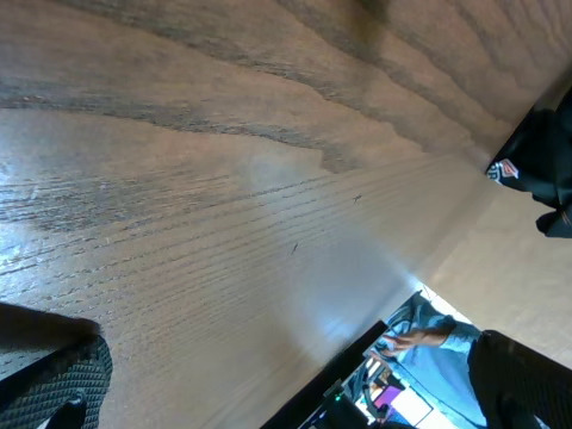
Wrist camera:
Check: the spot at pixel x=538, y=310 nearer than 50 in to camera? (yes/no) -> Yes.
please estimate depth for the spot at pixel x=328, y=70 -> Around 9.6 cm.
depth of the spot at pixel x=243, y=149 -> Around 9.2 cm.
